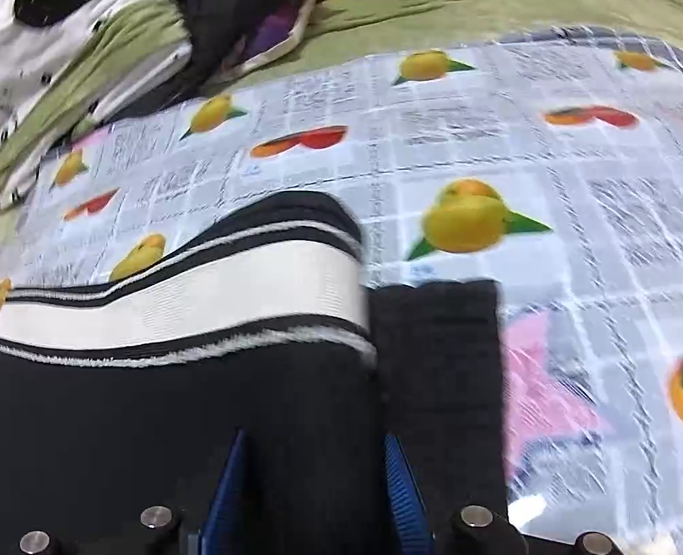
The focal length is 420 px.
From the lens, point <559, 520> is about twelve centimetres away.
Point <530, 149> lies at roughly twenty-seven centimetres from the camera.
The Euclidean distance from point <559, 520> to point <130, 97> measures sixty-five centimetres.
The distance from the camera to point <584, 316> is eighteen centimetres.
Point <24, 109> sits fifty centimetres from the camera.
The estimated depth of point <96, 91> from the camera is forty-nine centimetres.
Point <96, 91> lies at a distance from point <234, 15> of about twenty-three centimetres.
The range from the camera to point <130, 97> is fifty-one centimetres.
